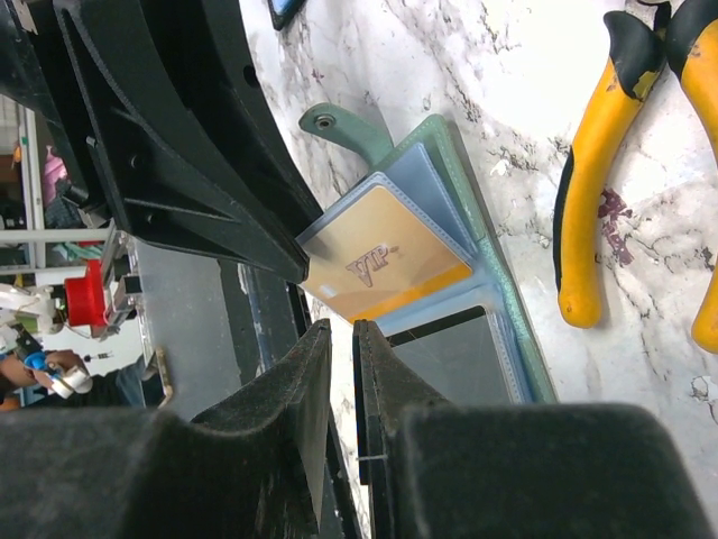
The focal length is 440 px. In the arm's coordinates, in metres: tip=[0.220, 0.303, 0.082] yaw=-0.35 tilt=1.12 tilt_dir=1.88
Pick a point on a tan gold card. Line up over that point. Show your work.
Tan gold card: pixel (377, 261)
Where the gripper would land: (459, 311)
Error right in the picture ≈ -0.029 m
Error up in the picture ≈ 0.020 m
Picture right, in the arm's axes = (cos(yaw), sin(yaw)) = (cos(-0.35), sin(-0.35)) = (0.939, -0.343)
Picture up, in the arm's axes = (-sin(yaw), cos(yaw)) = (0.343, 0.939)
Move = error right × picture right + error up × picture up = -0.029 × (0.939, -0.343) + 0.020 × (0.343, 0.939) = (-0.020, 0.029) m
New position = tip + move = (0.220, 0.303) + (-0.020, 0.029) = (0.200, 0.332) m
Distance to move = √((-0.020)² + 0.029²) = 0.035 m
Lined up to begin with (within 0.02 m)? 0.035 ≥ 0.02, so no
